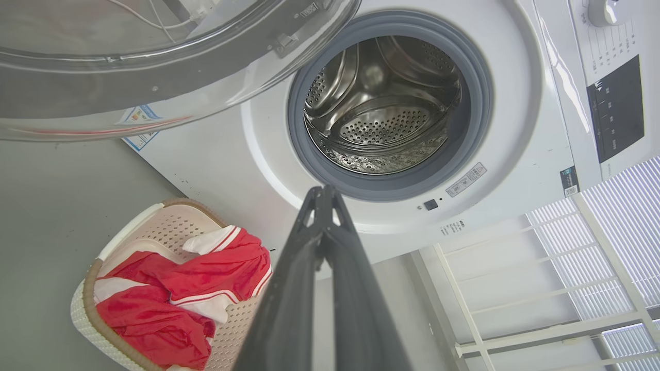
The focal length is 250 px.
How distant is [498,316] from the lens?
1542 millimetres

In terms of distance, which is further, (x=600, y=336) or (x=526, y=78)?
(x=600, y=336)

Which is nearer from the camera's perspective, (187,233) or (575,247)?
(187,233)

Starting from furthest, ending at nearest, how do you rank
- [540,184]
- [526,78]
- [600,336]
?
[600,336]
[540,184]
[526,78]

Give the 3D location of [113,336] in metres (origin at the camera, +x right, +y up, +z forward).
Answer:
(-0.261, -0.195, 0.292)

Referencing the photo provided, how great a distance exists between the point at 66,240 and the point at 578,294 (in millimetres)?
2104

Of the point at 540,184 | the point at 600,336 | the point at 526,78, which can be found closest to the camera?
the point at 526,78

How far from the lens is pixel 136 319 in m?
0.357

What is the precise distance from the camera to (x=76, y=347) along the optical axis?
0.349m

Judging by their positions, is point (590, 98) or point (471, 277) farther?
point (471, 277)

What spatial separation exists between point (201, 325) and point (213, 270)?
10.0 centimetres

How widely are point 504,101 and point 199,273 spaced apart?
0.595m

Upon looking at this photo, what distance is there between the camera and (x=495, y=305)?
1.561 m

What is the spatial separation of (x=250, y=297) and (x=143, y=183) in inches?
13.31

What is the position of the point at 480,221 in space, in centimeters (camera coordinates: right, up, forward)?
(31.2, -9.1, 51.1)

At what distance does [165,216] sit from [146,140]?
17.6cm

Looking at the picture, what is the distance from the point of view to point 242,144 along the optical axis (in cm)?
47.9

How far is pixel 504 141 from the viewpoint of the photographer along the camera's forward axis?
0.431 m

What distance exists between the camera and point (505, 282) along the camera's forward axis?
5.082ft

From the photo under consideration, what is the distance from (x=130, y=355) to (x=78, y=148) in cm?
40.2

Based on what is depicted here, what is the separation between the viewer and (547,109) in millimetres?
383

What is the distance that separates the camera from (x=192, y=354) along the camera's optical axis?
0.399 meters

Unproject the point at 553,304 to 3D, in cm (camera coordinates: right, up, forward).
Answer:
(130.3, -74.1, 138.4)
